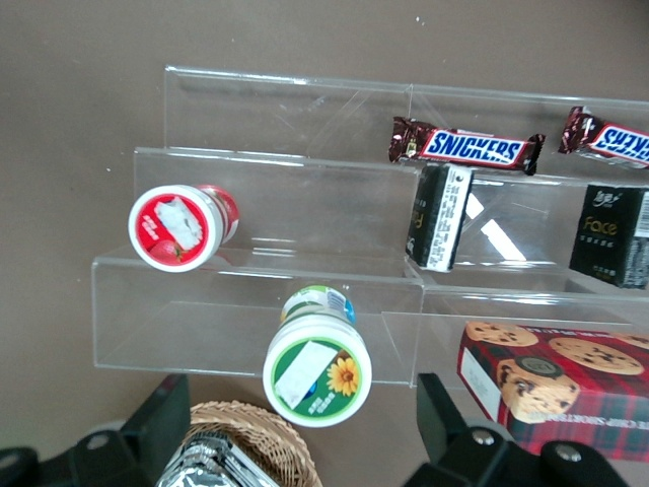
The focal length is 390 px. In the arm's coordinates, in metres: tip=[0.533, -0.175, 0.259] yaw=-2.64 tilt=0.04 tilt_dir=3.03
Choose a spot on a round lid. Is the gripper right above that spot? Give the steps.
Round lid: at (315, 367)
Spot straight below the gripper: (307, 342)
Gap right in the image ≈ 0.004 m
Gap up in the image ≈ -0.014 m
Image right, in the arm's axes = (cos(yaw), sin(yaw)) = (cos(-2.64), sin(-2.64)) = (-0.877, -0.481)
Image up, in the arm's axes = (-sin(yaw), cos(yaw)) = (0.481, -0.877)
Move = gap right × image right + gap up × image up = 0.004 × (-0.877, -0.481) + (-0.014) × (0.481, -0.877) = (-0.010, 0.010) m
Target = tip + move = (0.533, -0.175) + (-0.010, 0.010) = (0.523, -0.165) m
Distance to move = √((-0.010)² + 0.010²) = 0.014 m
Lined up (within 0.02 m)? 0.014 < 0.02, so yes
